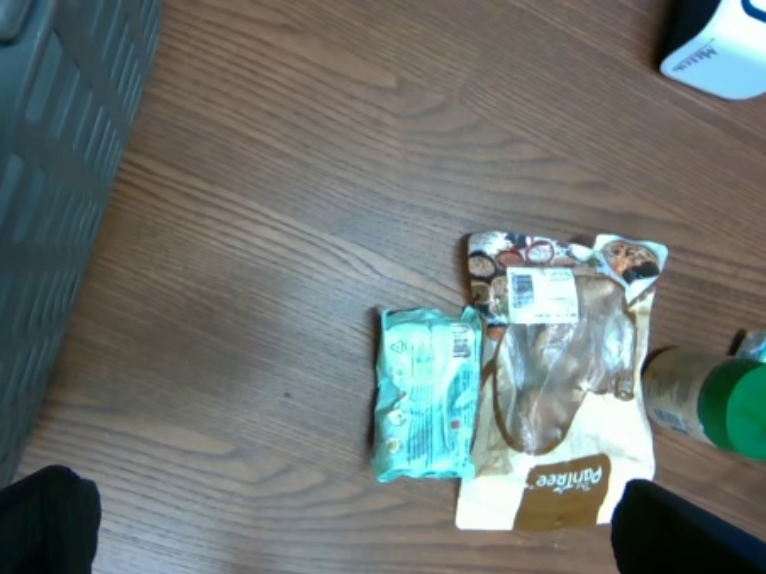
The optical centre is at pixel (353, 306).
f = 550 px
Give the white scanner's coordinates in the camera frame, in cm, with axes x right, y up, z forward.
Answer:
(27.3, 18.4, 37.9)
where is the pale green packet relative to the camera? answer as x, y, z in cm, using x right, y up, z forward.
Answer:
(5.4, -2.4, 38.2)
